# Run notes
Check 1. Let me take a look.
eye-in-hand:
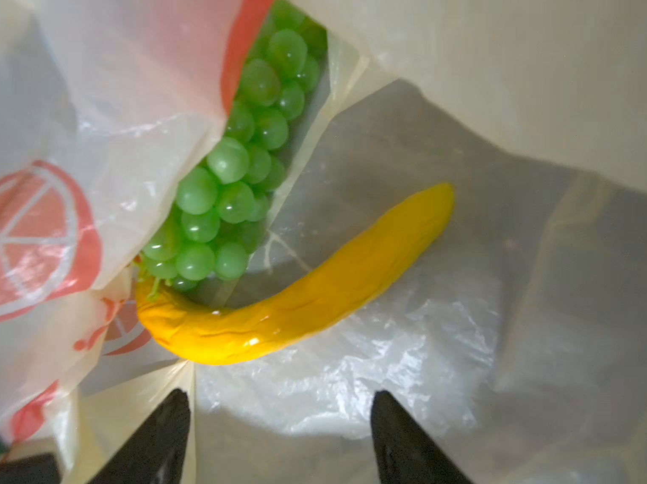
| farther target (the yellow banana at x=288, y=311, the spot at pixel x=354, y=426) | the spot at pixel x=354, y=426 |
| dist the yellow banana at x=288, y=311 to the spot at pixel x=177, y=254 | 5.8 cm |
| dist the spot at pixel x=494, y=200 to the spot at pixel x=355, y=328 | 8.7 cm |
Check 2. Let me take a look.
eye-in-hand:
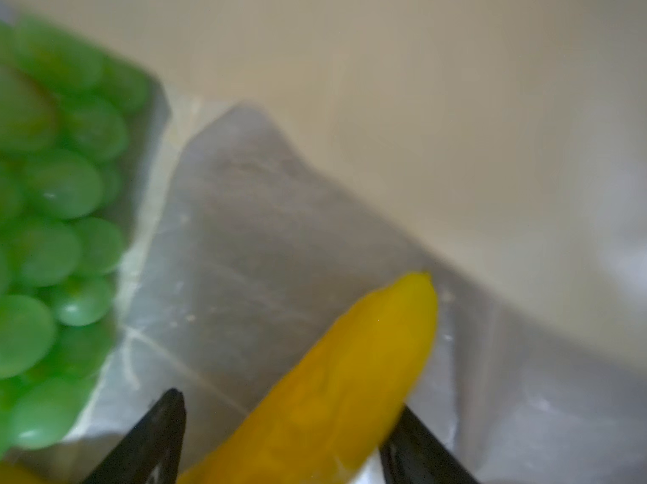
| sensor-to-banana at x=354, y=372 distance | 7.7 cm |
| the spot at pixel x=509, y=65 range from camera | 9.5 cm |
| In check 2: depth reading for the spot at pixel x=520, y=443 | 10.3 cm |
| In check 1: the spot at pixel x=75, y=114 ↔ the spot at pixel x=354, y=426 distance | 17.4 cm |
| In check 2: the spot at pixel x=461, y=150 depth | 9.7 cm |
